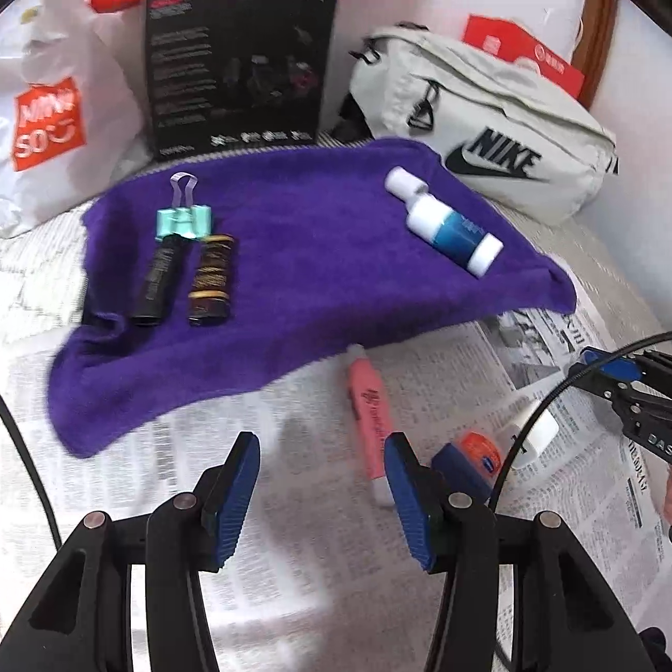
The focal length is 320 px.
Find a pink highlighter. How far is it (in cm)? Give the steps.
Position in the image: (371, 414)
Endpoints: (357, 429), (392, 422)
Size in pixels = √((392 - 357)² + (429 - 422)²) = 36 px
Physical size ≈ 1.8 cm
Distance from the camera = focal length · physical size / size in pixels = 320 · 1.8 / 36 = 16.0 cm
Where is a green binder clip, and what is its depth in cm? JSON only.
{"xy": [183, 221], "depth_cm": 21.1}
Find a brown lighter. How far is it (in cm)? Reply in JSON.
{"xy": [212, 278], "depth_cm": 18.6}
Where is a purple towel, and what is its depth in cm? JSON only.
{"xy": [317, 269], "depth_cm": 21.4}
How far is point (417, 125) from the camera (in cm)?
27.4
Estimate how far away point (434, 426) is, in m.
0.17
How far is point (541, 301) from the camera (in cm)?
22.0
